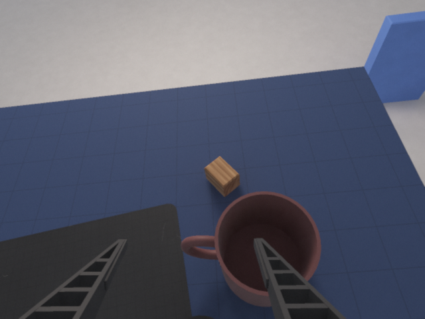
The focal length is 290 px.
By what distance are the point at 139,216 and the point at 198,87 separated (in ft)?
0.75

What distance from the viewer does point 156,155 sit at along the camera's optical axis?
0.40m

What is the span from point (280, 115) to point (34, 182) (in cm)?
36.2

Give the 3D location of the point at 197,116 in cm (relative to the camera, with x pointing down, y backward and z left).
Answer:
(-6.5, -43.5, 2.4)

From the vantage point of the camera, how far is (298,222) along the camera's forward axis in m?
0.27

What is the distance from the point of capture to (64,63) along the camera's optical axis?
1885 mm

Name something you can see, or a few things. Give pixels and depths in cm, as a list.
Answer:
- mug (266, 224): 33.1 cm
- block (222, 176): 34.2 cm

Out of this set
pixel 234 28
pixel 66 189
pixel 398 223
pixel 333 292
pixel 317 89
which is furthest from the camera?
pixel 234 28

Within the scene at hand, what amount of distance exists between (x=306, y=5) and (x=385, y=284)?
2112 mm

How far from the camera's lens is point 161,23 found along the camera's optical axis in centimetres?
202.3

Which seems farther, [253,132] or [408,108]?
[408,108]

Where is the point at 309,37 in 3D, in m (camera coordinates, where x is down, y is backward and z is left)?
(-0.755, -1.782, -0.606)

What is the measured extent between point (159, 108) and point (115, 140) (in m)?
0.09

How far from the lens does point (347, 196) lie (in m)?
0.34

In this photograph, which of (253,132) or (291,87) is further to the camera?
(291,87)

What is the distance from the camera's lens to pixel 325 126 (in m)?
0.40

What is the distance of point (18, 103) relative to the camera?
67.84 inches

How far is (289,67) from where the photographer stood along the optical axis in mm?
1661
